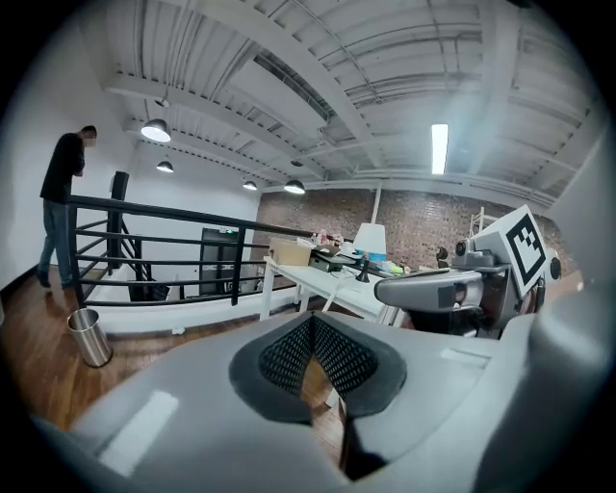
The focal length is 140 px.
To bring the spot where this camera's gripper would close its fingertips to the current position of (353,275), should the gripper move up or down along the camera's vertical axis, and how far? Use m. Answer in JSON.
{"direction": "down", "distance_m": 0.172}

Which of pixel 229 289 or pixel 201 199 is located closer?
pixel 201 199

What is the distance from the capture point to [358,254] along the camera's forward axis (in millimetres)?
1464

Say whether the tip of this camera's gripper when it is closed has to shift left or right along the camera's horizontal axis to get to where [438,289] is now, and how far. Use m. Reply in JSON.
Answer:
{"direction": "right", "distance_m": 0.110}

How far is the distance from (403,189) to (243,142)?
14.135 ft

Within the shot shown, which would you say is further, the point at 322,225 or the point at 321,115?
the point at 322,225

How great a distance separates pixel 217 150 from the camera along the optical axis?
137.89 inches

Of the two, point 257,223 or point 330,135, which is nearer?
point 257,223

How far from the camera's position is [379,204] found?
3.358 metres

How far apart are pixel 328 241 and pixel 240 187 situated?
5.943 metres

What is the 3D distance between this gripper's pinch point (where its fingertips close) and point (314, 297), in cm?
225.5

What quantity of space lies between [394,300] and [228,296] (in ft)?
5.079

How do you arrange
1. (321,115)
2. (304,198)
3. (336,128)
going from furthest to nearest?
(304,198) > (336,128) > (321,115)

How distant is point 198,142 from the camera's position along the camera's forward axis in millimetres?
3036

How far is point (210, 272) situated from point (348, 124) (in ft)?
24.102

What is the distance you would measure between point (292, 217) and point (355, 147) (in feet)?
10.862

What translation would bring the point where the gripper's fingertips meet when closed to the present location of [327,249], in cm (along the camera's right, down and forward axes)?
(12.8, -1.0, 90.1)

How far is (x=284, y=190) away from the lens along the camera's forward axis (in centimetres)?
591.9

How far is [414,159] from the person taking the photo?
252.5 cm

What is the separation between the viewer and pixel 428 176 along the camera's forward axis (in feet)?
8.047

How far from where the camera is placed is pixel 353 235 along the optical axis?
3776 millimetres

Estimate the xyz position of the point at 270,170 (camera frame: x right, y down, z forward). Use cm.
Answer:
(-140.4, -274.3, 504.7)

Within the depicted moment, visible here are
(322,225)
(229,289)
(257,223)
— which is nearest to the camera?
(257,223)

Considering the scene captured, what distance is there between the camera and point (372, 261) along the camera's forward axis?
4.800ft

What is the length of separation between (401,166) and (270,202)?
5.335 metres

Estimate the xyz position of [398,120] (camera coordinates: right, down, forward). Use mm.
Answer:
(1459, -1983, 1691)

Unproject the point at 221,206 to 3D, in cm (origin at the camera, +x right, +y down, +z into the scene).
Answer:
(-369.5, -159.2, 558.8)
